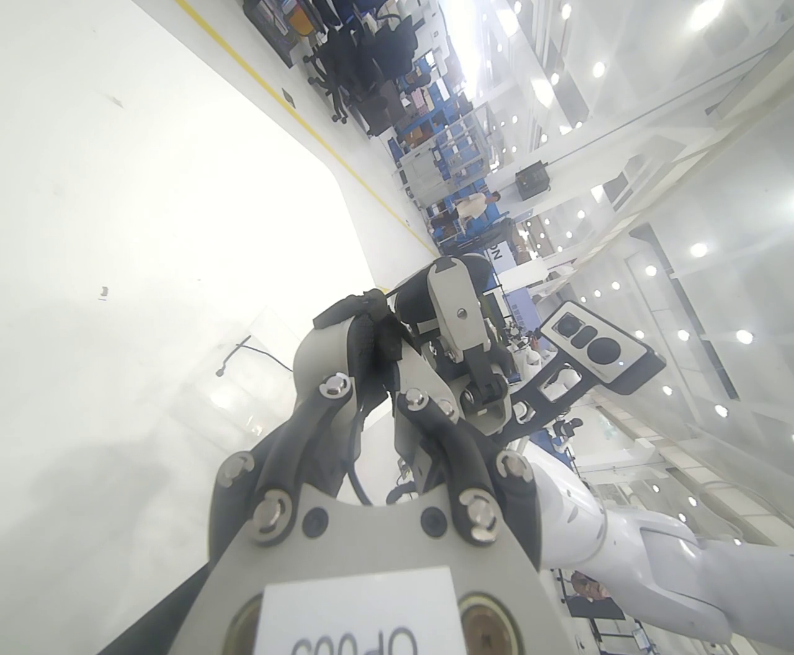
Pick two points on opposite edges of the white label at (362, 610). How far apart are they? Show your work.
Physical span ≈ 3.4 cm
Edge pixels: (261, 610), (458, 610)
Span in the image = 458 − 261 = 197 px
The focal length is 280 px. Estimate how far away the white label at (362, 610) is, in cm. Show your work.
Distance = focal length × physical span / span in the image = 280 × 3.4 / 197 = 4.8 cm
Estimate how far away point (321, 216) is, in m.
0.55
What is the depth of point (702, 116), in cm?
376.4
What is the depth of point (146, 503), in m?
0.18
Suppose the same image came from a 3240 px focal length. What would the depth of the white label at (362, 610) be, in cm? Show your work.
Distance = focal length × physical span / span in the image = 3240 × 3.4 / 197 = 55.9 cm
